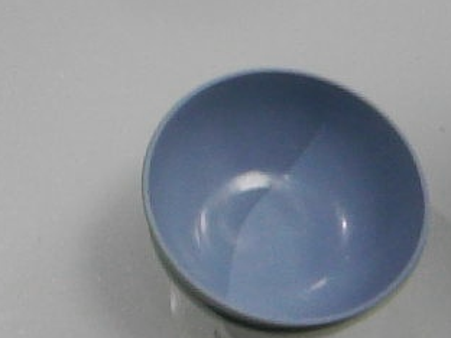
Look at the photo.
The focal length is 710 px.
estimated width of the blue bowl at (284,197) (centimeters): 13.3
